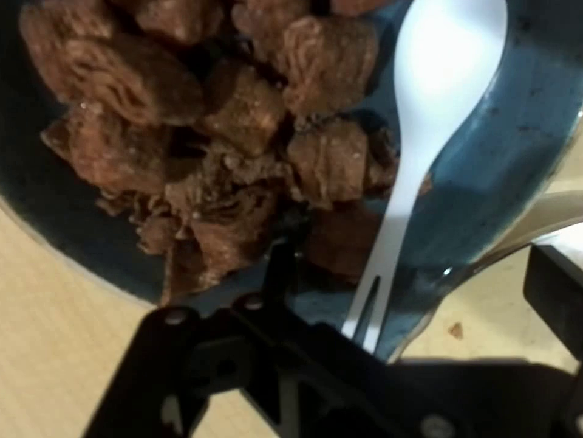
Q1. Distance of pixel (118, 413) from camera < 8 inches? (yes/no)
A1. Yes

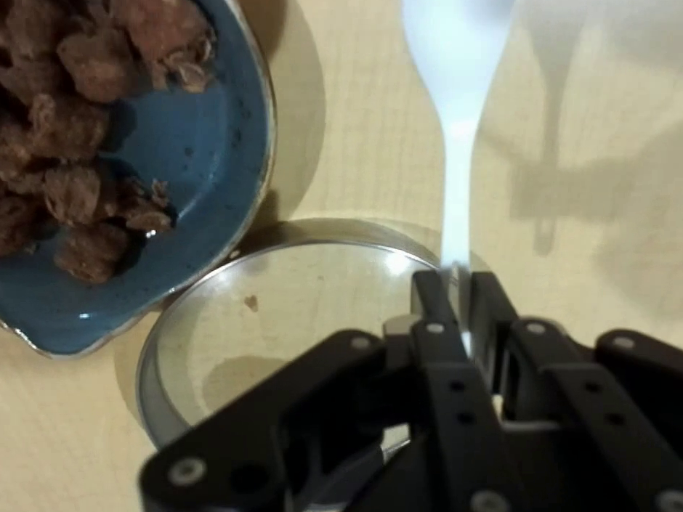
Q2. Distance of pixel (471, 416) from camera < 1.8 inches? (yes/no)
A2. No

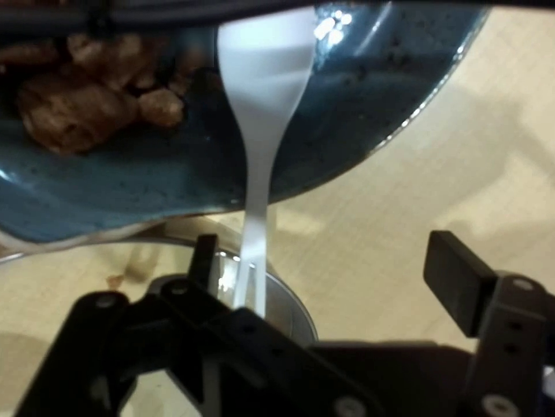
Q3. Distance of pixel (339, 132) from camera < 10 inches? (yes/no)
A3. Yes

